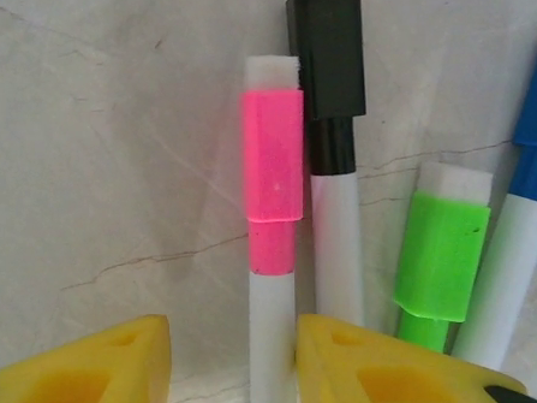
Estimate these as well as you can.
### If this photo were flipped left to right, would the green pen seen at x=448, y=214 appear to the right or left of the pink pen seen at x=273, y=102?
Left

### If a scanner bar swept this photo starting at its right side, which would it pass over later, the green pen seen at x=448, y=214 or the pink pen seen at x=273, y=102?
The pink pen

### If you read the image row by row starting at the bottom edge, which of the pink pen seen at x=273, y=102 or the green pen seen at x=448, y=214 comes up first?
The green pen

